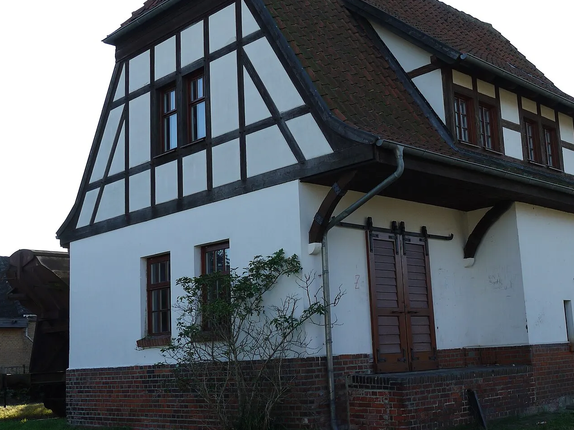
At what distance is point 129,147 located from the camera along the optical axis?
44.2 ft

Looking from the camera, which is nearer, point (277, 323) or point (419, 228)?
point (277, 323)

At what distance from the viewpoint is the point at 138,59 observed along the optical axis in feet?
44.8

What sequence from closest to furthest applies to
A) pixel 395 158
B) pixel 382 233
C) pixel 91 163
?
pixel 395 158, pixel 382 233, pixel 91 163

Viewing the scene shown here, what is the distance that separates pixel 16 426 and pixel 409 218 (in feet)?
25.3

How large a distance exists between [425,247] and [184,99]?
4471mm

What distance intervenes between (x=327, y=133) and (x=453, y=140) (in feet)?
8.89

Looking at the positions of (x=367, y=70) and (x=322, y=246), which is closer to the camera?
(x=322, y=246)

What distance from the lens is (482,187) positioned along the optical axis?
11.4 m

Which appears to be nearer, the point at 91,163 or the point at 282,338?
the point at 282,338

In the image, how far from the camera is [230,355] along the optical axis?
33.1ft

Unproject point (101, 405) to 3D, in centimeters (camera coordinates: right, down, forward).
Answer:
(-306, 313, 1306)

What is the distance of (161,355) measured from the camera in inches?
473

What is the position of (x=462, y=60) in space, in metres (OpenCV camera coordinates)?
(2.70, -2.37, 11.94)

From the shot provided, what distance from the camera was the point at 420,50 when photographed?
503 inches

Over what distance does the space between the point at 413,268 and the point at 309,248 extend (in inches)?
91.7

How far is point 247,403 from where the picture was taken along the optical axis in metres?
9.91

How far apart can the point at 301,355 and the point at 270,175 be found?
250 cm

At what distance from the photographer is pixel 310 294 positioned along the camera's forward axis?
10.2 m

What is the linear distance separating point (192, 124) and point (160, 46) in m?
1.65

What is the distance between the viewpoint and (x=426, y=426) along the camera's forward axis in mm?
9791

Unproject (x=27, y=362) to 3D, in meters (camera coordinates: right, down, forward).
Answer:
(-9.39, 5.34, 28.89)

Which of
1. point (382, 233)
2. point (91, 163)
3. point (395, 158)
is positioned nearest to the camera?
point (395, 158)
